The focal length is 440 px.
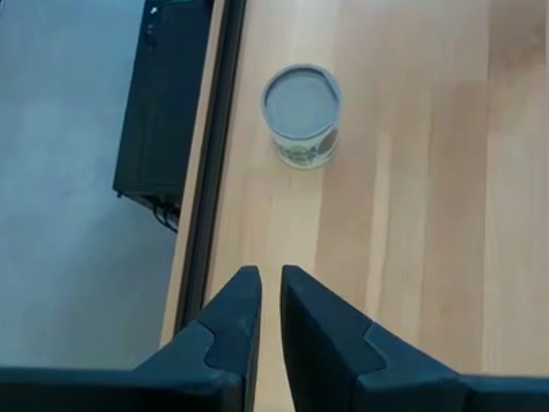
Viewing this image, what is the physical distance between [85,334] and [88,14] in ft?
3.873

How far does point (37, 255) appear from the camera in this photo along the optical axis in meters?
1.391

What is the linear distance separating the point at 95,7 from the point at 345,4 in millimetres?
1475

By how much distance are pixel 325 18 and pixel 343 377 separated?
462mm

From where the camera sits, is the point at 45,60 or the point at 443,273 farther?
the point at 45,60

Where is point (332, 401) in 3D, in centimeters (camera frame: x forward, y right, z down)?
(6.8, 0.9, 3.0)

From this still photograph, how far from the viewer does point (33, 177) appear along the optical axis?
146.5 centimetres

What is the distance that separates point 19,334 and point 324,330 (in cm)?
156.8

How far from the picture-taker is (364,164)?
0.425 metres

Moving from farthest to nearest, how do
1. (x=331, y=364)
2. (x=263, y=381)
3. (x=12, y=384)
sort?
(x=263, y=381) > (x=331, y=364) > (x=12, y=384)

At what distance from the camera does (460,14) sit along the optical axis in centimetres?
44.8

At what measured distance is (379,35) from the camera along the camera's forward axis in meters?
0.454

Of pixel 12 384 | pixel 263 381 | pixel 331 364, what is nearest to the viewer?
pixel 12 384

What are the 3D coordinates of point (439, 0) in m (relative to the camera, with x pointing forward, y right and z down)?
(0.454, 0.162, -0.205)

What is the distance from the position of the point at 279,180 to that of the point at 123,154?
54.3cm

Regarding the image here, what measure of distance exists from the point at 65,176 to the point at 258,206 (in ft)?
4.078

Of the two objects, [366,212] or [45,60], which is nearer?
[366,212]

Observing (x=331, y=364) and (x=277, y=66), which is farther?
(x=277, y=66)

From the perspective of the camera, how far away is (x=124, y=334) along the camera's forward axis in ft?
4.220

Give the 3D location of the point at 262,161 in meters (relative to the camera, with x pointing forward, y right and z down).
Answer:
(0.439, -0.014, -0.045)

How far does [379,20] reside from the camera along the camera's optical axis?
0.458 metres

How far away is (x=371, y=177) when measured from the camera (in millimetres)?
422

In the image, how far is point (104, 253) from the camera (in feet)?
4.452
